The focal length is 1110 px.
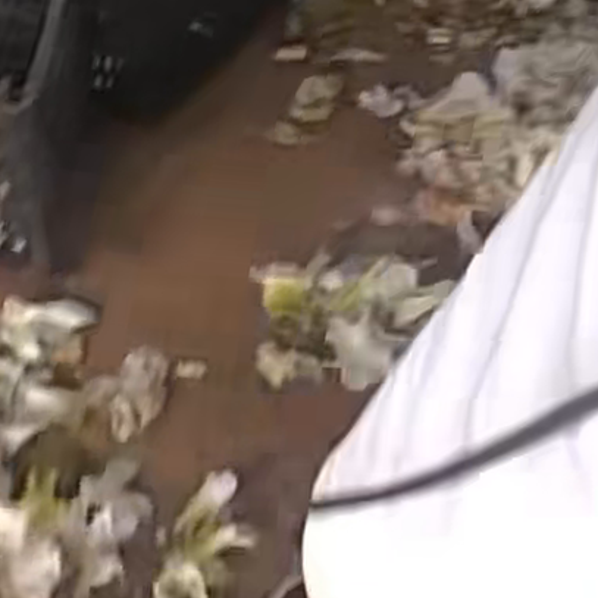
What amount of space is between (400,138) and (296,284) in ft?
1.12

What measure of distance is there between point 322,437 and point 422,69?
0.65m

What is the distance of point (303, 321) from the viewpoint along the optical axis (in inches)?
43.42

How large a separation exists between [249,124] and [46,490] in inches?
22.30

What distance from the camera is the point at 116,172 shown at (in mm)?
1291

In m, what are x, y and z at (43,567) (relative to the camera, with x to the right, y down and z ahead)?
(-0.204, 0.214, 0.887)

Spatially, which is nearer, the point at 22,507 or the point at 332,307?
the point at 22,507

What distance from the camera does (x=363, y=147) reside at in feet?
4.53

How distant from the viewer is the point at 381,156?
4.537 feet

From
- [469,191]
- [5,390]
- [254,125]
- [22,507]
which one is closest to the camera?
[22,507]

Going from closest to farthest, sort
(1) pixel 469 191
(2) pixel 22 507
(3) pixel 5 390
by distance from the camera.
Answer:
(2) pixel 22 507 < (3) pixel 5 390 < (1) pixel 469 191

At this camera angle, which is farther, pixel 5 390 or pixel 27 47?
pixel 27 47

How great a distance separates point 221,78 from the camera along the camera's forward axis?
1434 millimetres

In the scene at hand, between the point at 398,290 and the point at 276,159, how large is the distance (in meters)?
0.33

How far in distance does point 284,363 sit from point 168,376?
0.383 feet

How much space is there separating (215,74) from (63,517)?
70.1 cm

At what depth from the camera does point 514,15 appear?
61.55 inches

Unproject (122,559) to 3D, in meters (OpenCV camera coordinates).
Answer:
(-0.147, 0.216, 0.931)

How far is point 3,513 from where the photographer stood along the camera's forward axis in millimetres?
918

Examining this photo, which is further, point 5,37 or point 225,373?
point 5,37

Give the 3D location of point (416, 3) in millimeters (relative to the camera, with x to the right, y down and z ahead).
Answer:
(166, -417, 1562)

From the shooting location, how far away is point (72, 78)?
1.28 metres

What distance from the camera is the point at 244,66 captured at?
1470 mm
